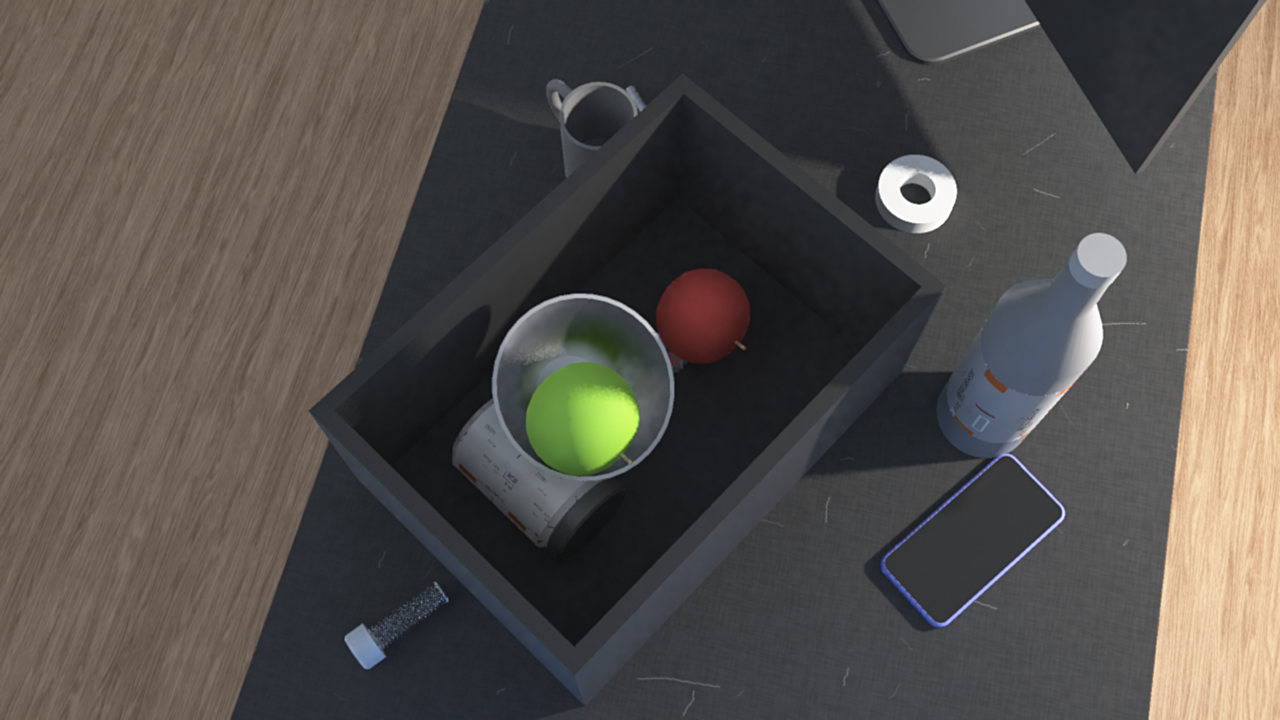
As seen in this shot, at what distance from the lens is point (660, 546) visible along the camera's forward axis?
103.8cm

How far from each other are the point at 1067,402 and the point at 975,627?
0.684 feet

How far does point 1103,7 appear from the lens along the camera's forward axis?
1.026m

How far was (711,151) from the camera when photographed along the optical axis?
103.3cm

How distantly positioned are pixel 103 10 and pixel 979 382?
1.611 m

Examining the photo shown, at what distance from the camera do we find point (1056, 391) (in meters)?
0.924

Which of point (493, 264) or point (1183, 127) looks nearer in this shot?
point (493, 264)

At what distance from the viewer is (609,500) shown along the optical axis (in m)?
0.985

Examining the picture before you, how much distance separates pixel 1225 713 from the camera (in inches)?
64.29

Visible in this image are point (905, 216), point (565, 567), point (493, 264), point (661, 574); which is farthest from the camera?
point (905, 216)

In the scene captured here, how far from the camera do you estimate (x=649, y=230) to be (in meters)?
1.140

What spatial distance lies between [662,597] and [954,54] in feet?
1.966

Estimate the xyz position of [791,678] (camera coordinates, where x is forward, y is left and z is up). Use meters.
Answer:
(1.004, -0.117, -0.245)

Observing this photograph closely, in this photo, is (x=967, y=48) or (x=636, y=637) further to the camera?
(x=967, y=48)

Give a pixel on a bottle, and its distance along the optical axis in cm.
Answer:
[1029, 352], 88.5 cm

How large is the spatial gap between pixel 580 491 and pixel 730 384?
0.183m

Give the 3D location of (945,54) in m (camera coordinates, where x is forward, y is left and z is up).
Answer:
(1.198, -0.281, 0.281)

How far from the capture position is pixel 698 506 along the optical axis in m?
1.050
